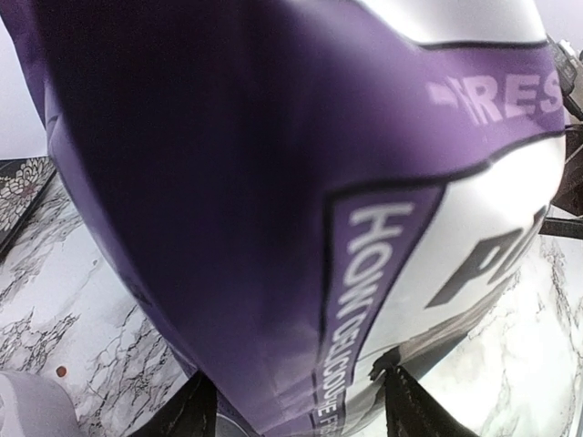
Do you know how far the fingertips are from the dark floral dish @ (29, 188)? ~41.6 cm
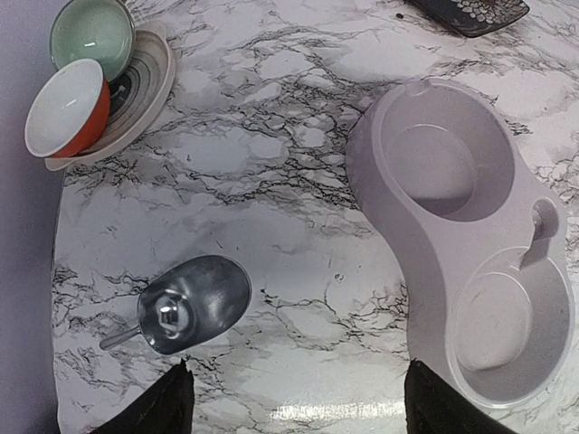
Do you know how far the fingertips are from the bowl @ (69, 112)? ~34.7 cm
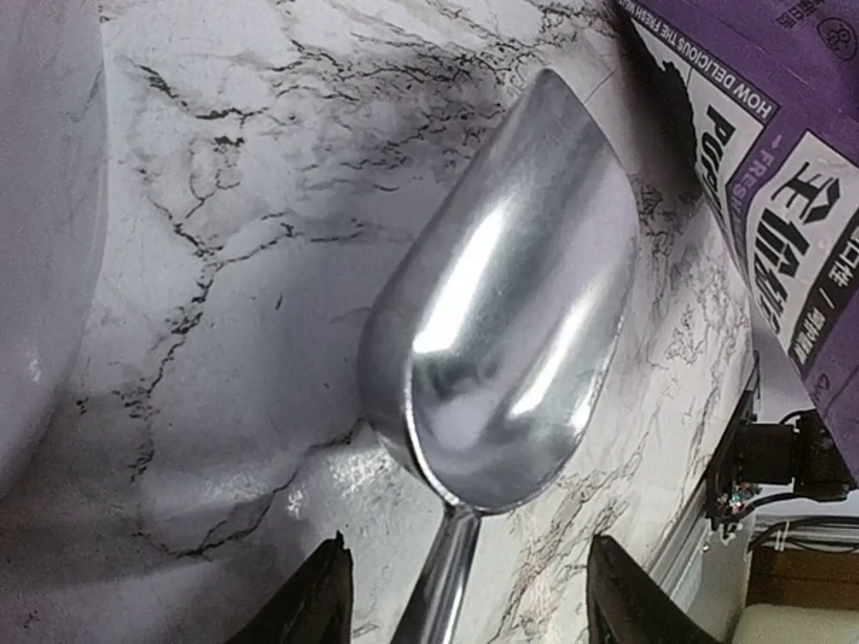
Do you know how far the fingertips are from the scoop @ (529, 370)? ~4.6 cm
